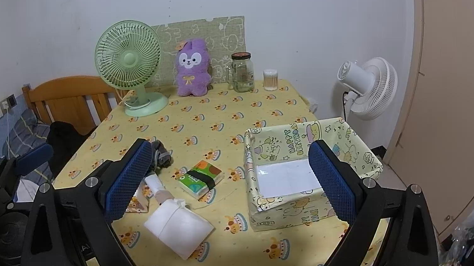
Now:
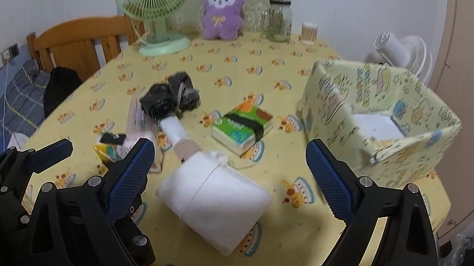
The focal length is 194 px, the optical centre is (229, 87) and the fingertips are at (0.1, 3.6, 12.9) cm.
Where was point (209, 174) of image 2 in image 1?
[172, 213]
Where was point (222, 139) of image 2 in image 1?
[185, 189]
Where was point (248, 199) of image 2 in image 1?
[196, 228]
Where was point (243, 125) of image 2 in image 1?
[198, 179]
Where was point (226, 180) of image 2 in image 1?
[183, 216]
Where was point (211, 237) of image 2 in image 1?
[175, 249]
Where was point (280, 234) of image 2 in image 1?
[221, 249]
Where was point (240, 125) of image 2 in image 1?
[196, 180]
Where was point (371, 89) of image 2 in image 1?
[303, 141]
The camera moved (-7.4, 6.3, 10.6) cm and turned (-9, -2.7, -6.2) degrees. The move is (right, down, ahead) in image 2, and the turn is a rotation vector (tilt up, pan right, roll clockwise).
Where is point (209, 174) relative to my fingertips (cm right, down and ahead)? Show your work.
In image 1: (172, 213)
Lens distortion: too large to triangulate
Estimated depth: about 16.5 cm
Right of the camera: about -1.9 cm
Down from the camera: about 8.1 cm
Offset = (right, down, depth) - fingertips = (-1.9, 8.1, 16.5) - (0.1, 3.6, 12.9) = (-2.0, 4.5, 3.6) cm
Between the fingers? no
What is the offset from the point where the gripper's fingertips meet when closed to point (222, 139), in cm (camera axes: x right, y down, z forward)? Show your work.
In image 1: (185, 189)
Lens distortion: too large to triangulate
Estimated depth: about 24.0 cm
Right of the camera: about -1.0 cm
Down from the camera: about 6.7 cm
Offset = (right, down, depth) - fingertips = (-1.0, 6.7, 24.0) - (0.1, 3.6, 12.9) = (-1.1, 3.1, 11.1) cm
Between the fingers? no
